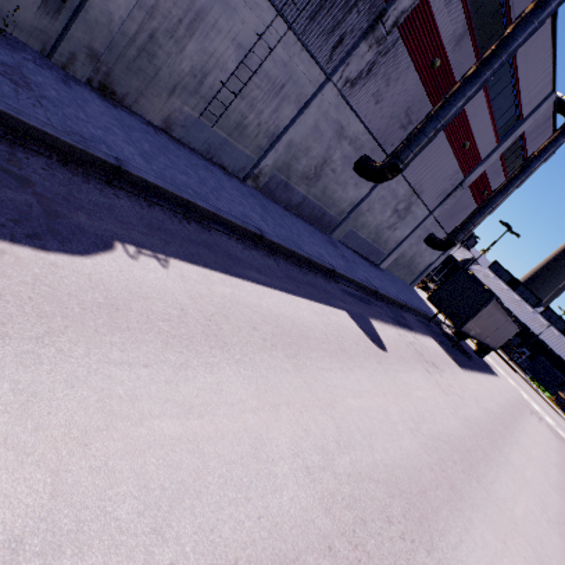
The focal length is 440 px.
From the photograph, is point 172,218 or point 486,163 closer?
point 172,218

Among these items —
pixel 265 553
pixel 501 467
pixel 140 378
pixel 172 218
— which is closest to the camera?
pixel 265 553

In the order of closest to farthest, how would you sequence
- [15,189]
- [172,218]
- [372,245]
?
[15,189], [172,218], [372,245]

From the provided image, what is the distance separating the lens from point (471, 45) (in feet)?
65.0

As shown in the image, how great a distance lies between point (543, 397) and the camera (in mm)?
55349

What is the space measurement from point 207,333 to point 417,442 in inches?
227

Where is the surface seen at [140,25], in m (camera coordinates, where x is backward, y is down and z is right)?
(-11.69, -6.63, -3.66)

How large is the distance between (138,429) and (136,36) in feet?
36.6

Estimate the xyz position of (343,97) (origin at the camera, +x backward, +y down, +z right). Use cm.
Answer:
(-1729, -710, 237)

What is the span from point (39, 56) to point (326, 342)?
31.2 feet

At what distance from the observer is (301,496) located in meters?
5.29

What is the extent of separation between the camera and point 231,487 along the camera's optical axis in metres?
4.56

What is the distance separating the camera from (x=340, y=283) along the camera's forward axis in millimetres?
17383

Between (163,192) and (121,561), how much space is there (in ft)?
25.7

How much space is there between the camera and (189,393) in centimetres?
527

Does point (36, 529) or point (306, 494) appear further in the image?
point (306, 494)

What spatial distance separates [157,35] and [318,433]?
36.4 ft

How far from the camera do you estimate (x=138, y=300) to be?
6.04 metres

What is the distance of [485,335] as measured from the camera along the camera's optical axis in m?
30.3

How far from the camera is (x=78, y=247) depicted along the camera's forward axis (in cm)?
599

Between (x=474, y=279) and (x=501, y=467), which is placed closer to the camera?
(x=501, y=467)

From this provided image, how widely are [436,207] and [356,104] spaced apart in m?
13.6

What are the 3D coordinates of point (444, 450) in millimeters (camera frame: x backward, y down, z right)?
(-10665, 4098, 3953)
